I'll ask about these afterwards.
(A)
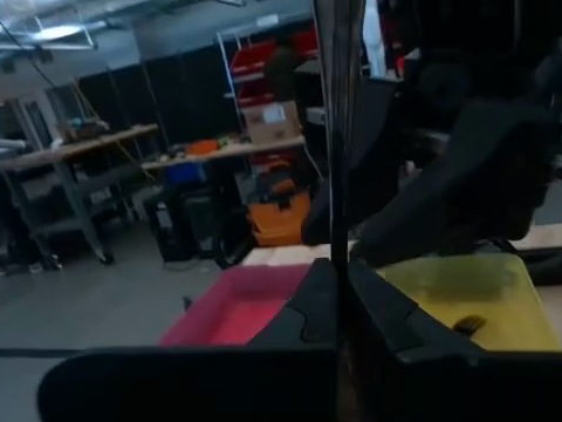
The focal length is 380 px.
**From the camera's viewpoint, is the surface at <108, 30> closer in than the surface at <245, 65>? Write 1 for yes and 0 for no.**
0

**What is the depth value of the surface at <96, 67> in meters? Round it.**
4.8

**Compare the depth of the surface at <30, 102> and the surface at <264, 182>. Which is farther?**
surface at <30, 102>

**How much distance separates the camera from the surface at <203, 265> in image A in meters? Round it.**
2.9

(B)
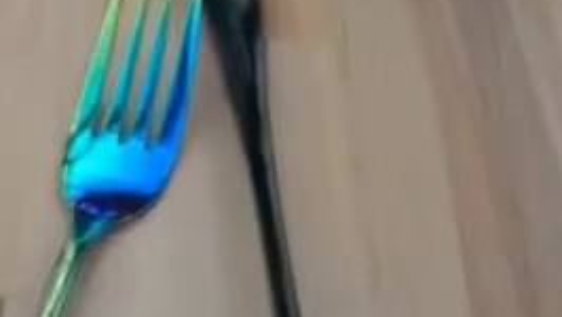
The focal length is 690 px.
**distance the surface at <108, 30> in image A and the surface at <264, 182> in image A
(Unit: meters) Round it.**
3.4

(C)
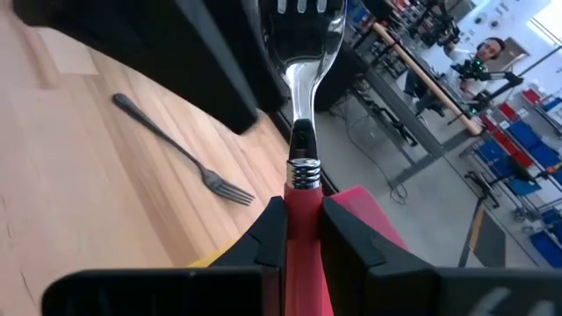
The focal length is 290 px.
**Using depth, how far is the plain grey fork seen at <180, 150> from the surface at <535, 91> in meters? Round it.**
5.5

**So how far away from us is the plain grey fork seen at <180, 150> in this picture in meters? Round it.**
0.3

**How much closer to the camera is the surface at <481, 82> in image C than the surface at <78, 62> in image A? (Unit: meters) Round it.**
2.3

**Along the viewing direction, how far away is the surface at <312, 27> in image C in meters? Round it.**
0.1

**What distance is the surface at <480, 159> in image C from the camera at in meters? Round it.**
4.5

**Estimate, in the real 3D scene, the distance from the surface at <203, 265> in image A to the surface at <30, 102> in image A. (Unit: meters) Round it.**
3.4

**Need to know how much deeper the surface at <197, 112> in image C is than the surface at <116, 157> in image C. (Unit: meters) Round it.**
0.1

